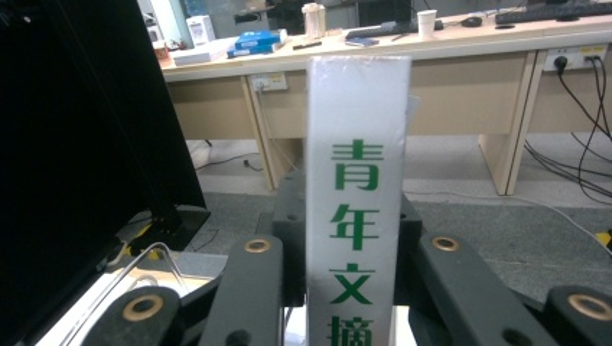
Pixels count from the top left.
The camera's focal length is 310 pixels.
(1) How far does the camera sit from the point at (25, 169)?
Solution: About 108.2 cm.
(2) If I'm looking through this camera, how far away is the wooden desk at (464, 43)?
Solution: About 116.9 cm.
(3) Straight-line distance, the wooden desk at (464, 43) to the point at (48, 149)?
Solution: About 158.8 cm.
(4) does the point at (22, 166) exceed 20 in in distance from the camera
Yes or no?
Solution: Yes.
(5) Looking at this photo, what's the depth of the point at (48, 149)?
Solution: About 114.2 cm.
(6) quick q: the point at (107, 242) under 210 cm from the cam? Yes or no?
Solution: Yes.
